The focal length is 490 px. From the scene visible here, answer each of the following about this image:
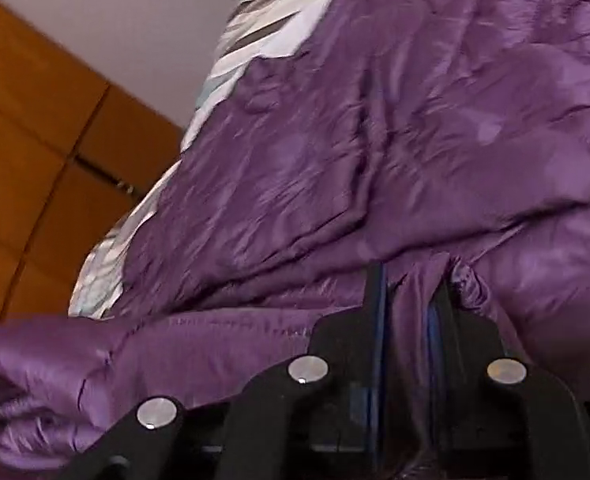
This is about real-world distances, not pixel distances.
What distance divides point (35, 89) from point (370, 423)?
1.898 meters

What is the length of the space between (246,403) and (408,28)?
29.8 cm

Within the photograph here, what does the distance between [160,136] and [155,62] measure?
30.7 centimetres

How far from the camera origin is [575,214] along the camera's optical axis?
0.509 feet

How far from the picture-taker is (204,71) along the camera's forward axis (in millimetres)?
1713

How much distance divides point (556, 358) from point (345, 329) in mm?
92

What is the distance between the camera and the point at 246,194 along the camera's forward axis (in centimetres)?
33.1

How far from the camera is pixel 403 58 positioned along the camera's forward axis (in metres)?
0.287

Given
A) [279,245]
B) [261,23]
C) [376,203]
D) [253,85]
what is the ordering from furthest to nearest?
1. [261,23]
2. [253,85]
3. [279,245]
4. [376,203]

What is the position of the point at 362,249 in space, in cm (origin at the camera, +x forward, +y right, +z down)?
(23.8, 3.3, 0.5)

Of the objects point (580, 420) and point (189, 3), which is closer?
point (580, 420)

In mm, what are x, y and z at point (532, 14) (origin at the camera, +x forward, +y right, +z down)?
(213, 123, -118)

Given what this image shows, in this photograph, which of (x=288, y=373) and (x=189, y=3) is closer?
(x=288, y=373)

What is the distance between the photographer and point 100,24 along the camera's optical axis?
1594 millimetres

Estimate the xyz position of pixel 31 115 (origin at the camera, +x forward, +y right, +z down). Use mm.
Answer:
(1555, -988, -398)

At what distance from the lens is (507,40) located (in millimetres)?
218

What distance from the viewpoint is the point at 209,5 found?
4.767ft

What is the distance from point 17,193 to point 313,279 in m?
1.543

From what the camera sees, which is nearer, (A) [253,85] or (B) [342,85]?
(B) [342,85]

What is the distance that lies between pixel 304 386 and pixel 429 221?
142mm

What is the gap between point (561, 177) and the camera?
15.8cm

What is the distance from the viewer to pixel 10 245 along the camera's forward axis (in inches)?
55.20

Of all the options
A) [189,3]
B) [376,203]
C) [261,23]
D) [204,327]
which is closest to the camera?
[204,327]
